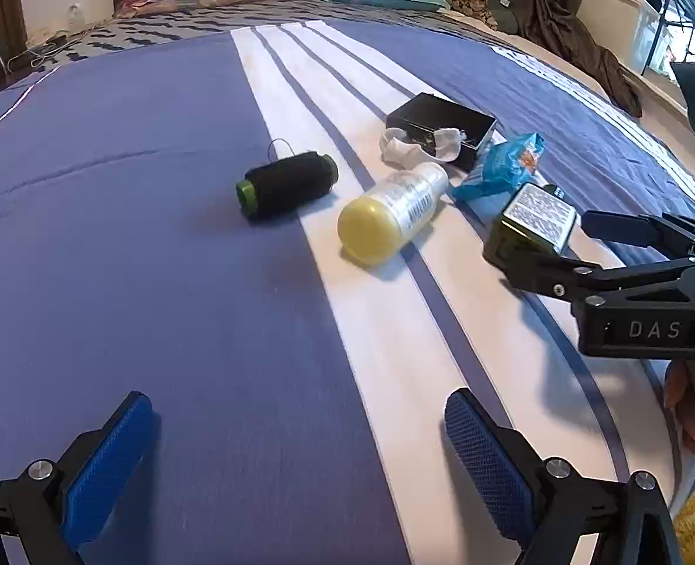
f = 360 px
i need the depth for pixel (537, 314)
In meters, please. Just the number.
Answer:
0.158
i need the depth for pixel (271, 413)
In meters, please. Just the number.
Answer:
0.117
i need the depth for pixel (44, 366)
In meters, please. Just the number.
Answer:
0.110
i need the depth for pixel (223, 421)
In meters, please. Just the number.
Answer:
0.112
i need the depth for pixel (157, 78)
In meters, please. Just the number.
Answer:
0.349
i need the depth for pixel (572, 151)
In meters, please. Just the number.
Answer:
0.306
